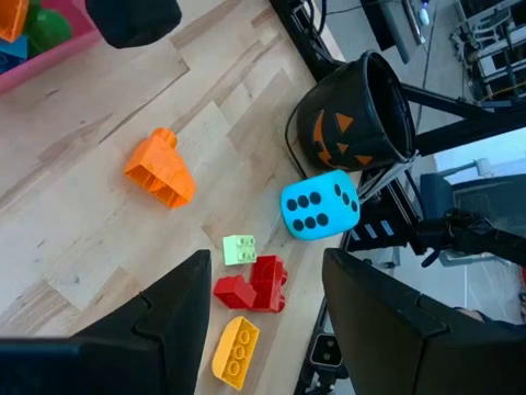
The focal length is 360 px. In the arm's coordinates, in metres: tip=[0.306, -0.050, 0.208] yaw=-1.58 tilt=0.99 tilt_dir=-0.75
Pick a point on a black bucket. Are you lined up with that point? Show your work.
Black bucket: at (351, 110)
Where the gripper would land, going straight down: (35, 295)
Error right in the image: about 0.324 m
Error up in the image: about 0.253 m
Image right, in the arm's axes = (cos(yaw), sin(yaw)) = (cos(-1.58), sin(-1.58)) = (-0.009, -1.000)
Image up, in the arm's axes = (-sin(yaw), cos(yaw)) = (1.000, -0.009)
Move = error right * image right + error up * image up = 0.324 * (-0.009, -1.000) + 0.253 * (1.000, -0.009) = (0.250, -0.326) m
Goal = tip + move = (0.306, -0.050) + (0.250, -0.326) = (0.556, -0.376) m
Length of the move = sqrt(0.250^2 + (-0.326)^2) = 0.411 m
Lined up (within 0.02 m)? 0.411 >= 0.02, so no
